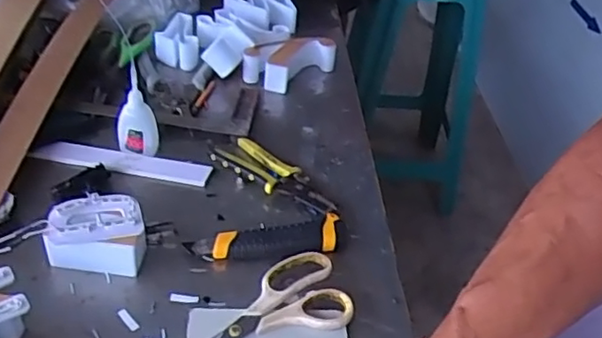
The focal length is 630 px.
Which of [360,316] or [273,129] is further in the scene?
[273,129]

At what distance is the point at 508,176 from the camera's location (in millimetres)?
2000

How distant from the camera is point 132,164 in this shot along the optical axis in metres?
0.702

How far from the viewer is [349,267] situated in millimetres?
621

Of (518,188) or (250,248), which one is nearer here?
(250,248)

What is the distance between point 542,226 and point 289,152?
426 millimetres

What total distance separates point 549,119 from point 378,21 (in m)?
0.722

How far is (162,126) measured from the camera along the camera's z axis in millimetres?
751

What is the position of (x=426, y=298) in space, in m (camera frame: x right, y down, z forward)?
(0.310, 0.321, 1.548)

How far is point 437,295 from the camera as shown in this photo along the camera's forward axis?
1.553 m

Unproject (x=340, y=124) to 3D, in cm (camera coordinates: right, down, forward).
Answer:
(5.2, -5.9, 82.4)

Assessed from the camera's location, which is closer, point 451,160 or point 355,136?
point 355,136

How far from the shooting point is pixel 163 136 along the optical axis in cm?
75.1

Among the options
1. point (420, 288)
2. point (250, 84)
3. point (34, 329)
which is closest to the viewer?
point (34, 329)

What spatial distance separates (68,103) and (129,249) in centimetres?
27.4

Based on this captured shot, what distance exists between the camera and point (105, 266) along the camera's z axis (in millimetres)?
579

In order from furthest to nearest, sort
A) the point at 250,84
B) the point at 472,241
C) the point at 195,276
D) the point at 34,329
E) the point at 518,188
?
the point at 518,188
the point at 472,241
the point at 250,84
the point at 195,276
the point at 34,329

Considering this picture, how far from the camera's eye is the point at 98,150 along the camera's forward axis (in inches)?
27.90

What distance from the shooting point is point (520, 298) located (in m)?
0.335

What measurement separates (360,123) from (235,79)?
7.32 inches

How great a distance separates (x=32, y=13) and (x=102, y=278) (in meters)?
0.491

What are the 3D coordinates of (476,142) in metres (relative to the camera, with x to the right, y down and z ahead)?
(0.560, -0.086, 1.992)

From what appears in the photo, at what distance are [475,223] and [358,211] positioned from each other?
1190 millimetres
